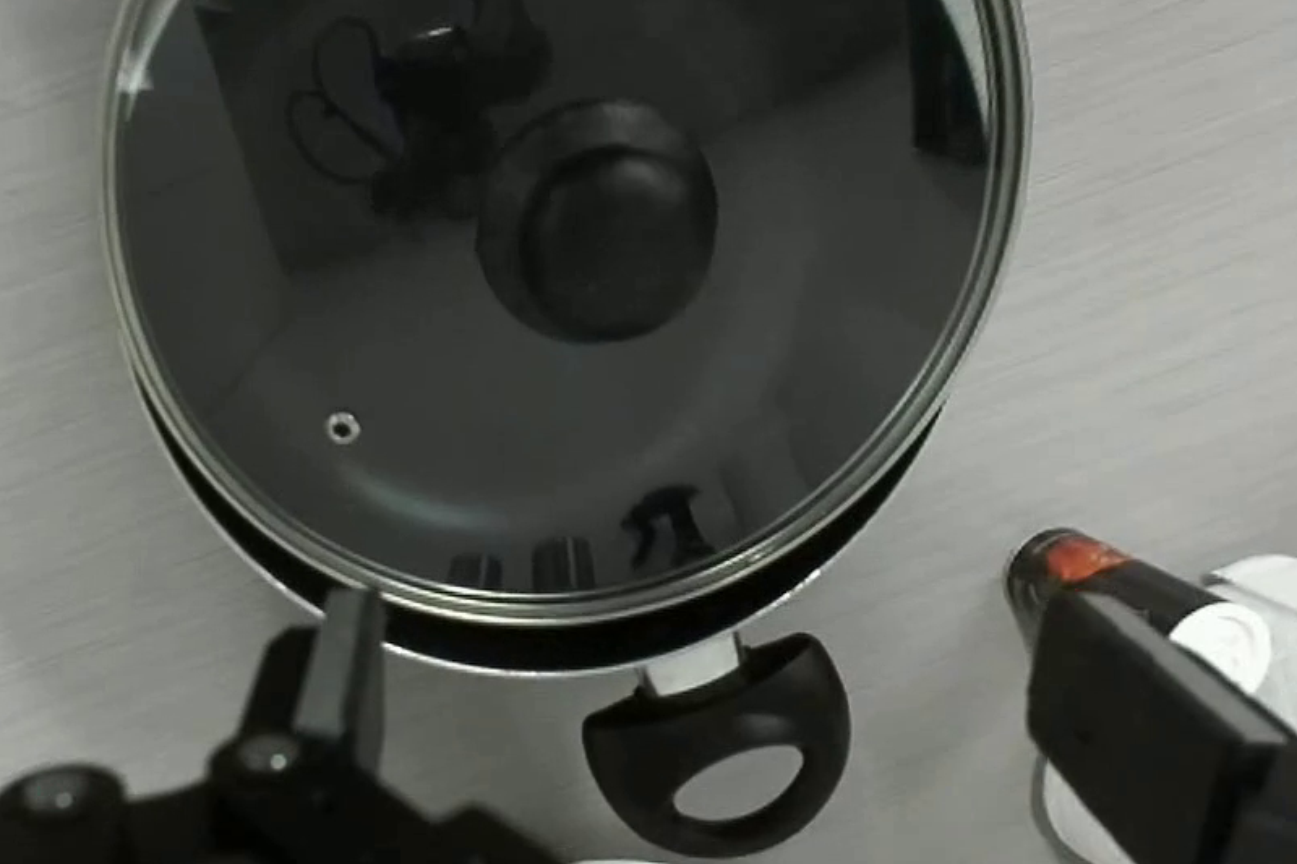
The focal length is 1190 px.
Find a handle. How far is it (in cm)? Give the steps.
Position in the image: (654, 738)
Edges: (607, 798), (849, 718)
Size in the image = √((849 - 607)² + (798 - 718)²) = 255 px
Real size ≈ 8.4 cm
Distance = focal length × real size / size in the image = 1190 × 8.4 / 255 = 39.2 cm
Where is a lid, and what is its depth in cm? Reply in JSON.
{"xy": [561, 171], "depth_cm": 27.9}
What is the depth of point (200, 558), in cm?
45.3
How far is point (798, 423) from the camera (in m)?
0.34
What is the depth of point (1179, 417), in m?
0.49
